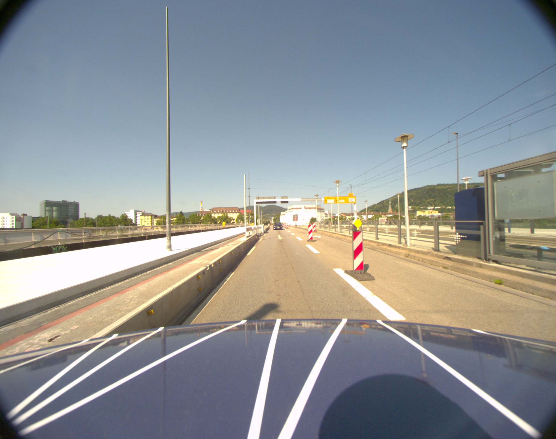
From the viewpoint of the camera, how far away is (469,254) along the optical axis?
5.60 metres

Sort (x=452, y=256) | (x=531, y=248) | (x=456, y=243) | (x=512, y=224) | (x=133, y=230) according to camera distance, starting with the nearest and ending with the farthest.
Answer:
(x=512, y=224), (x=456, y=243), (x=452, y=256), (x=531, y=248), (x=133, y=230)

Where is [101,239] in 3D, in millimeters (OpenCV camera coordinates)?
(-10749, 1083, 11800)

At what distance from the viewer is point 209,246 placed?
43.2 feet

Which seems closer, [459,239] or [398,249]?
[459,239]

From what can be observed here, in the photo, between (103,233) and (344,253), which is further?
(103,233)

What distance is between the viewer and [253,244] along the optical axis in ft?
44.1

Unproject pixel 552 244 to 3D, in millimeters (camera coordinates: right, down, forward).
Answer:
(13225, 1114, 9449)

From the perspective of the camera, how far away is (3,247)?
754cm

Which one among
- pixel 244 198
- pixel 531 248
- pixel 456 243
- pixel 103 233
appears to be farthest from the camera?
pixel 244 198

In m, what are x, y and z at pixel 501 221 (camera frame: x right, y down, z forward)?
(5.13, -0.01, 4.50)

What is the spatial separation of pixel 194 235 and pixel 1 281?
15461 millimetres

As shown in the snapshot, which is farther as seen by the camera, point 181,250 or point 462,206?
point 181,250

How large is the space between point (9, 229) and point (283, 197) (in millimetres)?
51237

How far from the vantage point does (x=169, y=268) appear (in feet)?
25.1

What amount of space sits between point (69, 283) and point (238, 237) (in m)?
16.2

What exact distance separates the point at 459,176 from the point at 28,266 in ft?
121

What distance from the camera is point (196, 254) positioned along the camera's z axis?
10.7 m

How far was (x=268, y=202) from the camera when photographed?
55600mm

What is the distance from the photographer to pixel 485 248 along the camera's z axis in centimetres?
489

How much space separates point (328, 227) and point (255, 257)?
15930mm

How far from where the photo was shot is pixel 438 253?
20.9 feet

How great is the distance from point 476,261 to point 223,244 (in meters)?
13.8
